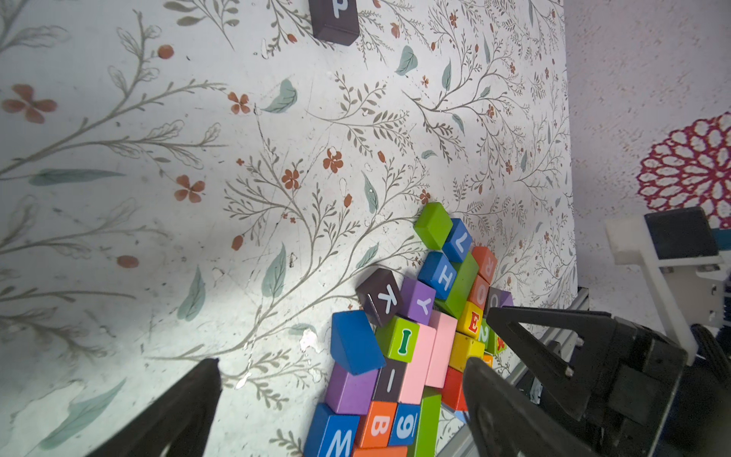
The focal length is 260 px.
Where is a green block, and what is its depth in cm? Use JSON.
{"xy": [432, 227], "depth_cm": 23.1}
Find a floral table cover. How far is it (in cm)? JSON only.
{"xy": [227, 159], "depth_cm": 14.8}
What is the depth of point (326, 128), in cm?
18.6
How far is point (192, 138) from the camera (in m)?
0.138
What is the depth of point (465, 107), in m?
0.292
